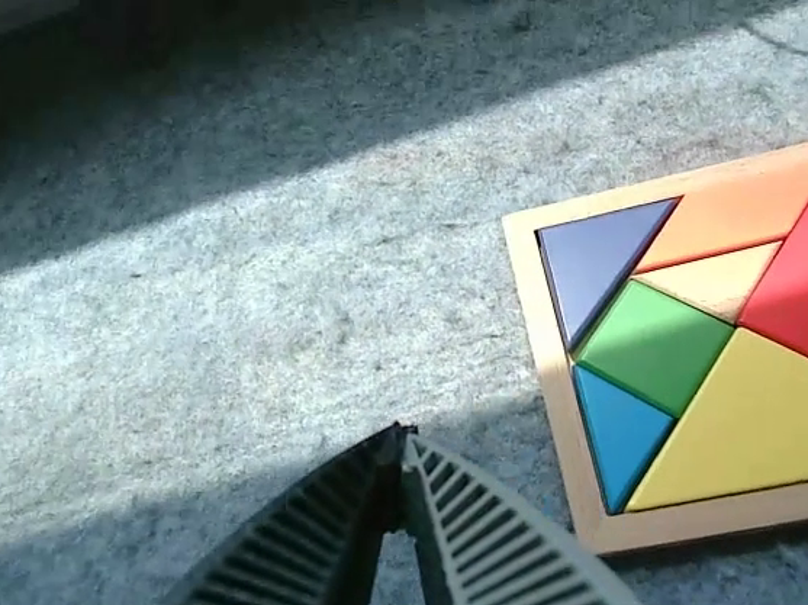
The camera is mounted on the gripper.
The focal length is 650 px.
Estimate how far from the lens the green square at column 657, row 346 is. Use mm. Approximately 210 mm.
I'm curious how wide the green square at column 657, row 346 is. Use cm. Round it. Close to 4 cm.
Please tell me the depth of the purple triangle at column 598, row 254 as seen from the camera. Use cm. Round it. 23 cm, roughly.
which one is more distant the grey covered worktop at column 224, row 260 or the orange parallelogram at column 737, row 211 The grey covered worktop lies farther out.
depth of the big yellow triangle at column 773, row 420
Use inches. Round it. Around 8 in.
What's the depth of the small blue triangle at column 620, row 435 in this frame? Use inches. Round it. 8 in from the camera.
